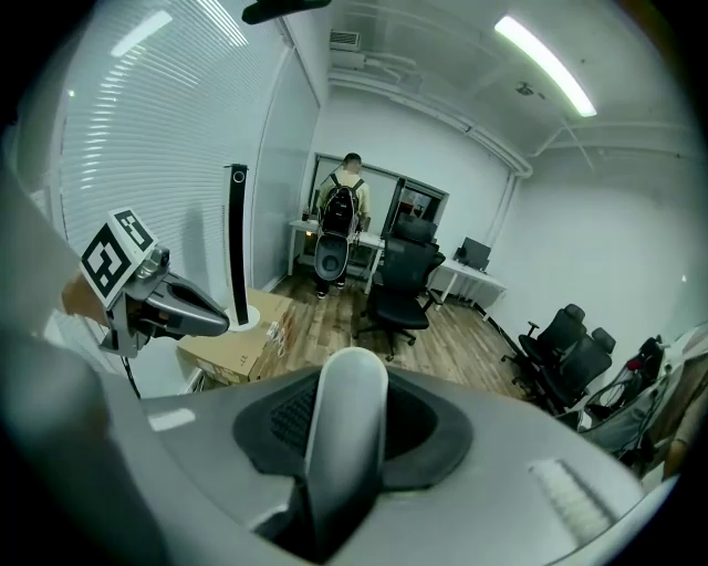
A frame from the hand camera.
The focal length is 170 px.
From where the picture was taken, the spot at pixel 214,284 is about 96.3 cm away.
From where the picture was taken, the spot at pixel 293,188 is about 192.9 cm away.
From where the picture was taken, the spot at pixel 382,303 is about 149.9 cm away.
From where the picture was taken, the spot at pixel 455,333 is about 218.4 cm away.
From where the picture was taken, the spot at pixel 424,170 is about 234.1 cm away.
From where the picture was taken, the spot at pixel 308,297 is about 210.5 cm away.
